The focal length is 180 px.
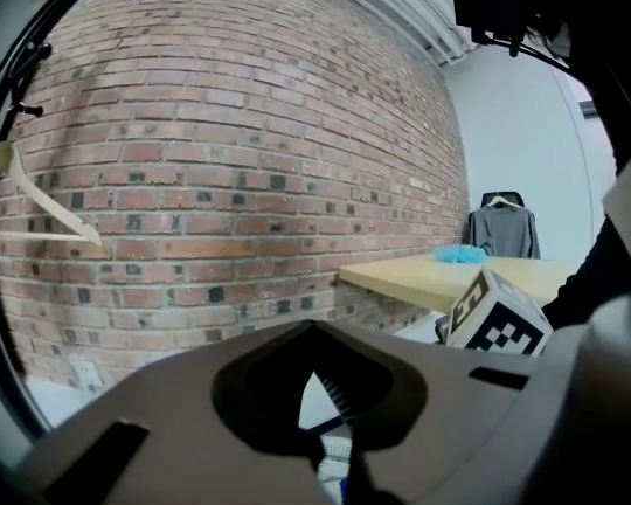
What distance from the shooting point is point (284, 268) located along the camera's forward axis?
490 mm

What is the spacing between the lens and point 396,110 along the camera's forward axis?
0.678 meters

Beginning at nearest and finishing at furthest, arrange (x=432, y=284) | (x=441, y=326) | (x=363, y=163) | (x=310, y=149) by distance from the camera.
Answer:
(x=441, y=326)
(x=432, y=284)
(x=310, y=149)
(x=363, y=163)

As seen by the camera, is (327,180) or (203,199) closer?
(203,199)

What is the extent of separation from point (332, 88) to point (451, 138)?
1.203m

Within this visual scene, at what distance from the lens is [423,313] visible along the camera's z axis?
936 mm

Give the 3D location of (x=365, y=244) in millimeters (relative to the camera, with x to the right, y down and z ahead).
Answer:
(182, -27, 634)

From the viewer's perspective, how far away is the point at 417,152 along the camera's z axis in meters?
0.775

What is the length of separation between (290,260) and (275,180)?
22.6 cm

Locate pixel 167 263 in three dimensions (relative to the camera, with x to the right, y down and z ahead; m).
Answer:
(-0.348, 0.033, 0.342)

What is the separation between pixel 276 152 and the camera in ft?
1.438

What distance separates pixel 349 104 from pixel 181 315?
88.4 cm

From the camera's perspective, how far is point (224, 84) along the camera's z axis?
332 mm

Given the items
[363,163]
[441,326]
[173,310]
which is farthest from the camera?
[363,163]

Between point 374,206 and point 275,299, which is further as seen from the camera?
point 374,206

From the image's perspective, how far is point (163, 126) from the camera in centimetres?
28.3

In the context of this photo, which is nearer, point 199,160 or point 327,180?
point 199,160

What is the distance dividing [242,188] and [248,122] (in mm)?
193

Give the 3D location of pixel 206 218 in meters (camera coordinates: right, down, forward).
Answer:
(-0.263, -0.080, 0.376)

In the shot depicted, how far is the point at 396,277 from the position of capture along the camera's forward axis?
0.400 meters

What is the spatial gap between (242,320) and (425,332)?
1.026 m

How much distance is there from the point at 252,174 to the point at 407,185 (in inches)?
26.97

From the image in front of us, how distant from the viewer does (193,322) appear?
38.4 centimetres
